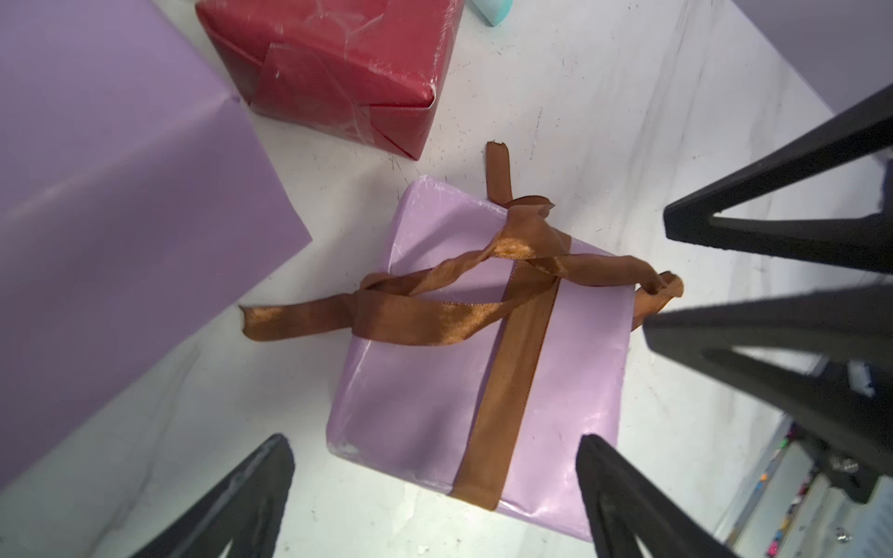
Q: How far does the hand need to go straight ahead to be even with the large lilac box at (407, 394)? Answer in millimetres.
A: 38 mm
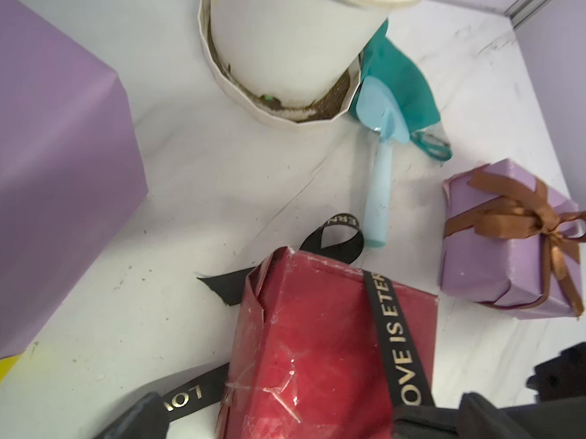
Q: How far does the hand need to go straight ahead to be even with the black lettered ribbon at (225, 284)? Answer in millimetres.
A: 140 mm
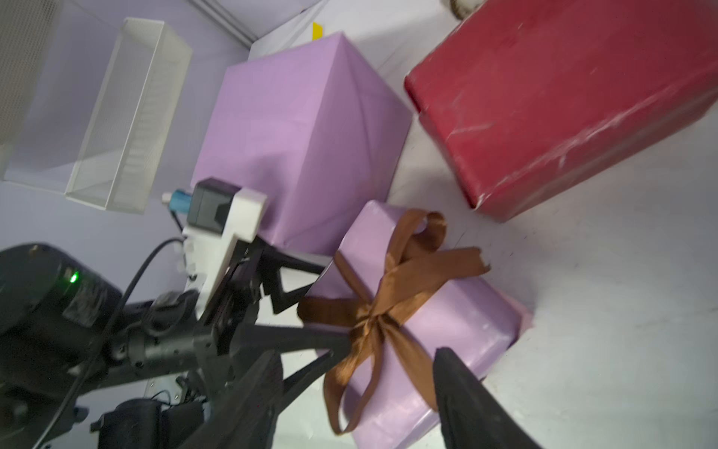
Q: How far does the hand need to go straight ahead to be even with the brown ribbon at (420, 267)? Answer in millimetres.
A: 75 mm
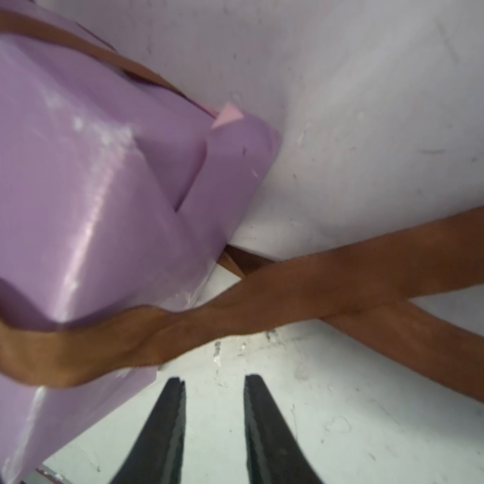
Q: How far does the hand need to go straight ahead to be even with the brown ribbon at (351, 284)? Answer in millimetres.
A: 20 mm
